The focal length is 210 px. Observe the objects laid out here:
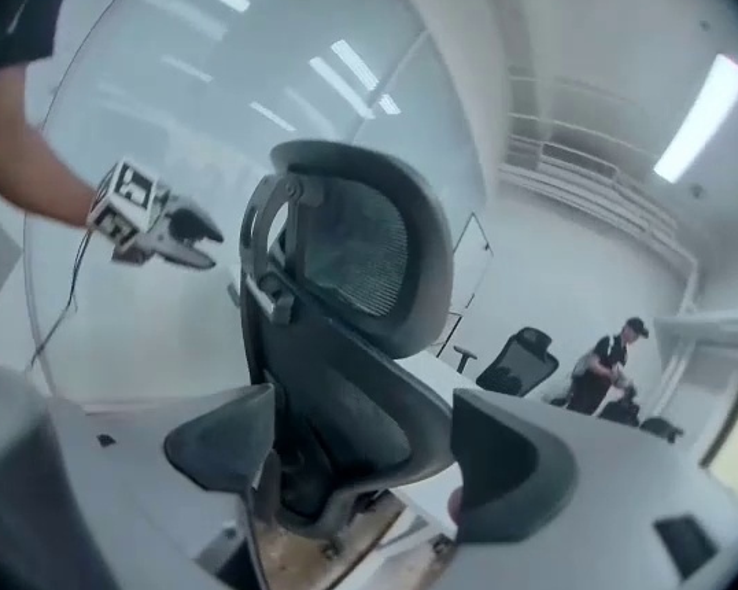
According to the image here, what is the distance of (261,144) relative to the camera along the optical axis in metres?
0.588

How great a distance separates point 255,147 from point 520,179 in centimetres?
284.5

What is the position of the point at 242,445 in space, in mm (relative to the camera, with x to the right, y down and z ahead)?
(-47, 57, 60)

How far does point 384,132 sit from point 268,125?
1.994 feet

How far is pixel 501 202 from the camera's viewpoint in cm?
233.2

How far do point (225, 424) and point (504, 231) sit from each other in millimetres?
2978

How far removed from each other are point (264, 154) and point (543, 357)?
6.250 ft

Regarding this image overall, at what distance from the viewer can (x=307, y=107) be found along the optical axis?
0.615 metres

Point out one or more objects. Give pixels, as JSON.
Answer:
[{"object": "chair", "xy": [347, 343]}]

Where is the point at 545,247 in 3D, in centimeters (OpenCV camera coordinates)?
(209.8, -54.8, 203.0)

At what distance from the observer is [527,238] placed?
2.153 metres

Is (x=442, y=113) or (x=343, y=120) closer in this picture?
(x=343, y=120)

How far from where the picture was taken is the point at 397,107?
866mm

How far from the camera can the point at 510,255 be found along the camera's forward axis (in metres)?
2.255

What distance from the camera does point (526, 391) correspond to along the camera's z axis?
117.0 centimetres

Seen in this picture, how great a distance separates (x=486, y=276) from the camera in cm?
240.9

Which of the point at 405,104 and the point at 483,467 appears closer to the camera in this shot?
the point at 483,467

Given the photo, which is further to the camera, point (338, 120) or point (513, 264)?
point (513, 264)
